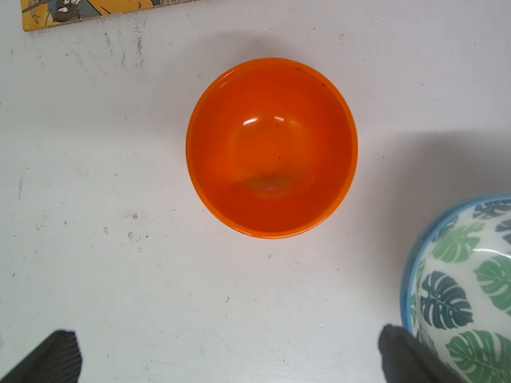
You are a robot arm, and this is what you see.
To grasp the orange bowl @ 272,148, the gripper must open about 11.0 cm.
